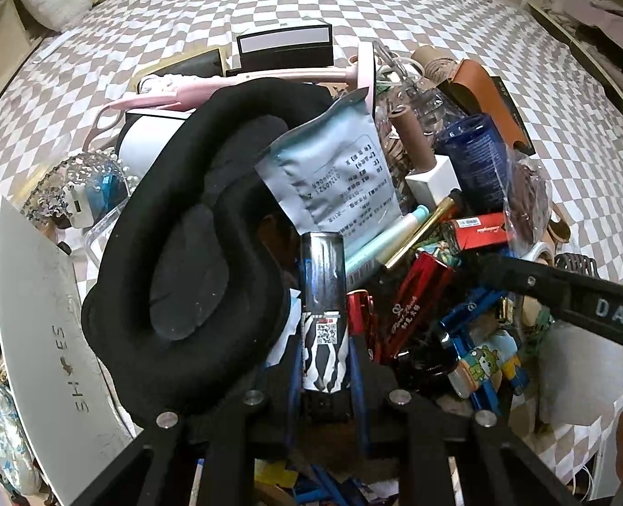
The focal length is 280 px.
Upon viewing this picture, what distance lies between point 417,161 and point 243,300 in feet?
0.453

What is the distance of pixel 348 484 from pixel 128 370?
0.494 feet

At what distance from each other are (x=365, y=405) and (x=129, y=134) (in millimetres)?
224

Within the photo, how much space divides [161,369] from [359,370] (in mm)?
81

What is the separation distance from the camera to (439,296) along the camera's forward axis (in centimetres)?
14.6

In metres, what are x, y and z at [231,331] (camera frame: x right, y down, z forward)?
(-0.034, 0.032, 0.111)

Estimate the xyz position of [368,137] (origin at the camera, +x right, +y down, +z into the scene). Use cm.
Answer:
(2.9, -6.0, 13.5)

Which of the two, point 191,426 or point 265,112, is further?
point 265,112

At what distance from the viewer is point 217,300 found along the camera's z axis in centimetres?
11.9

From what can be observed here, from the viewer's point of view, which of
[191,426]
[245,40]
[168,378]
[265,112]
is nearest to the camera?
[191,426]

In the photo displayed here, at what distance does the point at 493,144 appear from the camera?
154mm

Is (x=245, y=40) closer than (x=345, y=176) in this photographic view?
No

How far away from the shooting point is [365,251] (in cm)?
16.1

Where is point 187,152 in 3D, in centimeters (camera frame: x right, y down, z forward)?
(-6.3, -5.2, 12.6)

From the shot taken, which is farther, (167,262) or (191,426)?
(167,262)

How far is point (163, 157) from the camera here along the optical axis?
12.3 centimetres

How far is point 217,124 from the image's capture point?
137 millimetres

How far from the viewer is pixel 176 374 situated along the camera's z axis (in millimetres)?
100

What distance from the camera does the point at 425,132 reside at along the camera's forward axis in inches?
7.69

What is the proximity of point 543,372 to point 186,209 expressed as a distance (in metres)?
0.310

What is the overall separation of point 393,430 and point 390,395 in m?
0.013

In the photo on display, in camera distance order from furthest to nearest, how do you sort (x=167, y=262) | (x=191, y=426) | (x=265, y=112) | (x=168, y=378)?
(x=265, y=112), (x=167, y=262), (x=168, y=378), (x=191, y=426)

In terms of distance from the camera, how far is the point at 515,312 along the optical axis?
0.528 feet
